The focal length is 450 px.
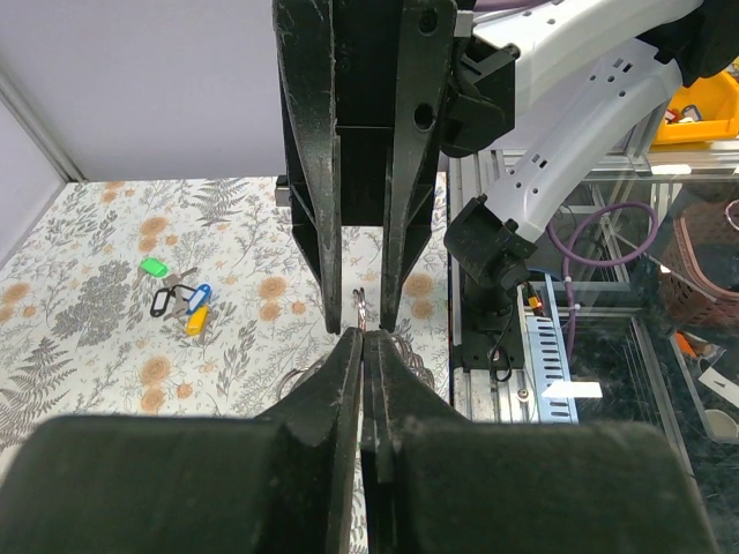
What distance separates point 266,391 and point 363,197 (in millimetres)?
386

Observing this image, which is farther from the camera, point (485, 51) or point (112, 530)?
point (485, 51)

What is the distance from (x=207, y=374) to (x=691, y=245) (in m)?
0.66

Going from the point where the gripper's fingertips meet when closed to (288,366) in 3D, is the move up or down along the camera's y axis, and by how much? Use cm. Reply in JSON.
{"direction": "down", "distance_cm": 8.4}

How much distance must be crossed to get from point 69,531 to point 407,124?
0.16 metres

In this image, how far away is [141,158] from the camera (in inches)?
33.32

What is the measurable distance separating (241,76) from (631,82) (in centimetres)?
55.5

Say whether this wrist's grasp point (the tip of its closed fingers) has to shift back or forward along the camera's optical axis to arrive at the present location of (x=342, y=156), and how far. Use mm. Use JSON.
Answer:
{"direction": "forward", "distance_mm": 39}

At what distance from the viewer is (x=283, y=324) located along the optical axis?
1.933 feet

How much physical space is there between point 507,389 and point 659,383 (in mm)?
166

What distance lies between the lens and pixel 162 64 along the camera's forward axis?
695 millimetres

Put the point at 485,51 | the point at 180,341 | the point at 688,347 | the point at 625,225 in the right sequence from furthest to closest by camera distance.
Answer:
the point at 625,225
the point at 180,341
the point at 688,347
the point at 485,51

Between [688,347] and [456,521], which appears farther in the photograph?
[688,347]

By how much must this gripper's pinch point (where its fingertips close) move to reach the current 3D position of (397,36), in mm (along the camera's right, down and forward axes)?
(13, -108, 11)

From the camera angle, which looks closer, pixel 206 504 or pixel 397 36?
pixel 206 504

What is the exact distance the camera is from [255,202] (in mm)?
747

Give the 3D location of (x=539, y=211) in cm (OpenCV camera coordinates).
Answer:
(16.4, -7.0, 43.8)

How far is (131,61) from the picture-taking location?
0.70 metres

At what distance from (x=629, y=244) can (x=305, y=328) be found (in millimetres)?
460

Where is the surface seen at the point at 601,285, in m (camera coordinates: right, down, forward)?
(0.297, 0.003, 0.579)

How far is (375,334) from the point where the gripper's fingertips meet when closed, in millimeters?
15

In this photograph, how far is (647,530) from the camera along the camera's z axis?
0.03 metres

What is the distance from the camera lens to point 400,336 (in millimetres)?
560

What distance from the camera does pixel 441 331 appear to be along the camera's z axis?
0.56 meters

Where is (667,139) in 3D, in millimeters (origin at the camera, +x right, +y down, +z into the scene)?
(475, -232, 712)

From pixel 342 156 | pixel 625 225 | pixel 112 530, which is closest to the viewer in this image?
pixel 112 530

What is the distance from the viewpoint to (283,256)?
66.4 cm
